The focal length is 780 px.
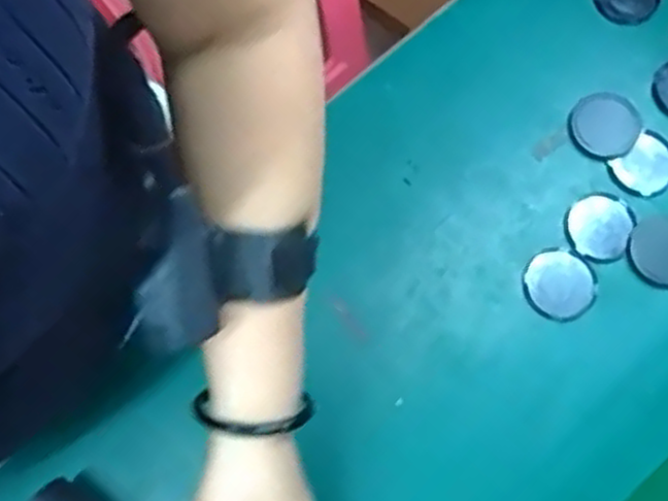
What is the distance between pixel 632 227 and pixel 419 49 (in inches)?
8.19

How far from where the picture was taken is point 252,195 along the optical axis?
1.184ft

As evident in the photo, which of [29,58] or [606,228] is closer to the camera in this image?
[29,58]

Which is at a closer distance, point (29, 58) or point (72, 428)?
point (29, 58)

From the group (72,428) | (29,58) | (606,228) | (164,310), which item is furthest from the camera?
(606,228)

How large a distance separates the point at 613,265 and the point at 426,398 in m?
0.165

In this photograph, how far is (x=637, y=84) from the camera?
0.594 meters

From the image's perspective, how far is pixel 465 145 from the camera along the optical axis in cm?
58.1

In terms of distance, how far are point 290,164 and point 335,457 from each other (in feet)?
0.820

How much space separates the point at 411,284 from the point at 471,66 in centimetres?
18.0

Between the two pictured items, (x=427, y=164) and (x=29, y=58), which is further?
(x=427, y=164)

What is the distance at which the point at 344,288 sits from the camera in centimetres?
55.1

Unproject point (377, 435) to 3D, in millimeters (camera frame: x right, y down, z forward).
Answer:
(30, 126, 533)

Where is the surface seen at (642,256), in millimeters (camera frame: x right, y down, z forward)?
(220, 4, 551)

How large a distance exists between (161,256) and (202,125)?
0.062m

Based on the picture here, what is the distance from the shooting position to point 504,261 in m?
0.556

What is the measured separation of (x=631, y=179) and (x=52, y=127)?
459 millimetres

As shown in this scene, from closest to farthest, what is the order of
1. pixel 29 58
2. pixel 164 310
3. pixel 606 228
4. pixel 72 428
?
pixel 29 58, pixel 164 310, pixel 72 428, pixel 606 228

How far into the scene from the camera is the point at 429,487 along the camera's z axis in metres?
0.520

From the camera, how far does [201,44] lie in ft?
1.106

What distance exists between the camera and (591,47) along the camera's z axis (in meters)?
0.602

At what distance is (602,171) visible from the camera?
1.881 feet

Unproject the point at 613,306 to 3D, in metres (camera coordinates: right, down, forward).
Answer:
(0.198, 0.040, 0.547)
